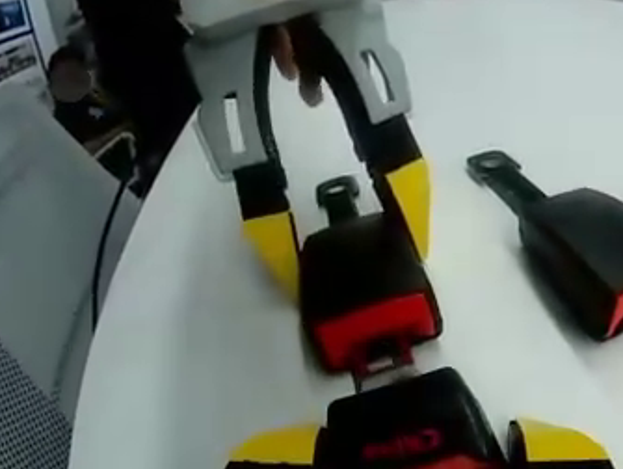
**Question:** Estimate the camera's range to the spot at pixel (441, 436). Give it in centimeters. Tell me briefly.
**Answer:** I'd estimate 9.5 cm.

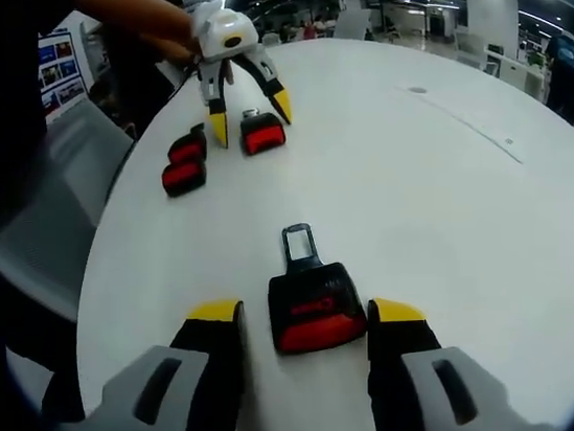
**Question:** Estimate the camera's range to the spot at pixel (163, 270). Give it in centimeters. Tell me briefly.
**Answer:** I'd estimate 17.5 cm.

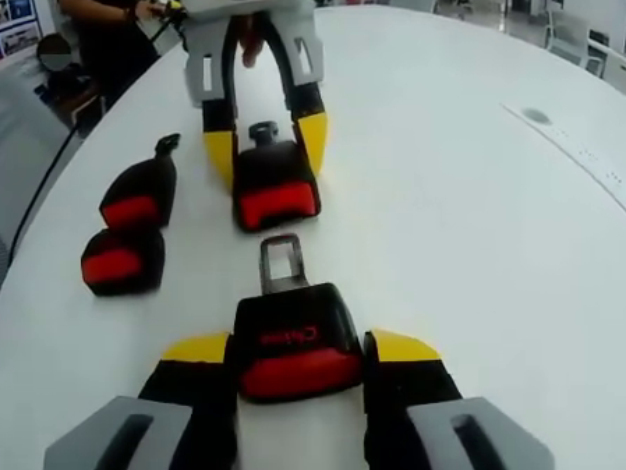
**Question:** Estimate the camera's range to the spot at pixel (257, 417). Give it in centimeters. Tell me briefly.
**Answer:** I'd estimate 10.9 cm.

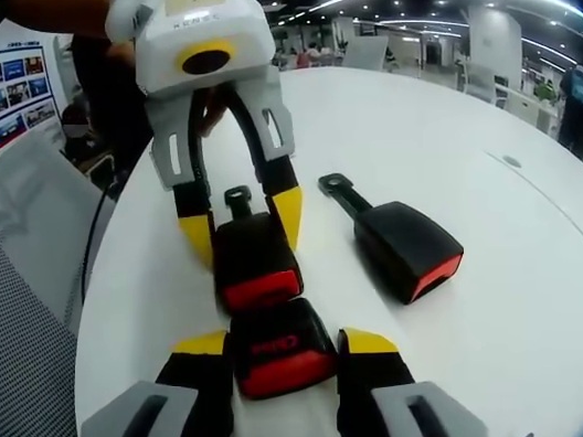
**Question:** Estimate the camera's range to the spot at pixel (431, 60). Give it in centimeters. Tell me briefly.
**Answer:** I'd estimate 345.7 cm.

